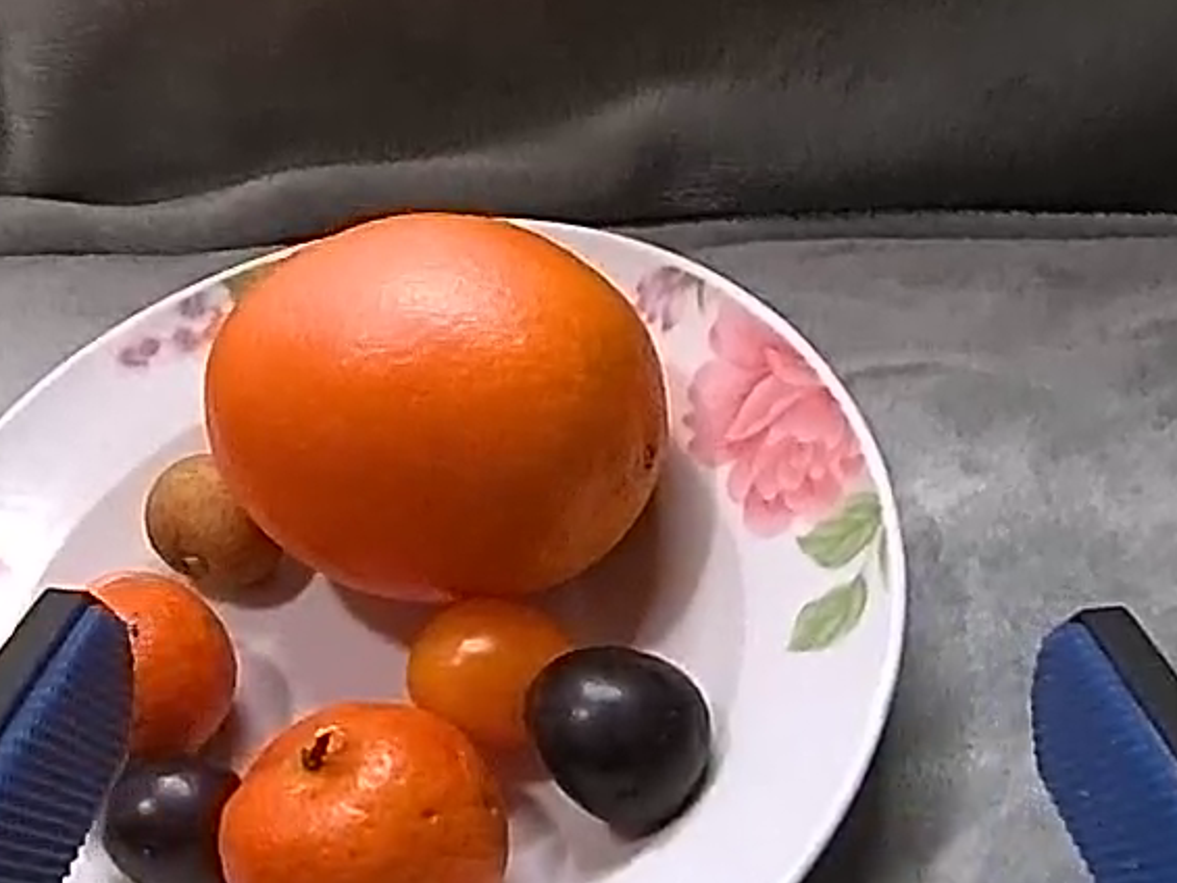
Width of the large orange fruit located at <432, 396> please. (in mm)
74 mm.

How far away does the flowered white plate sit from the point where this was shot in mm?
198 mm.

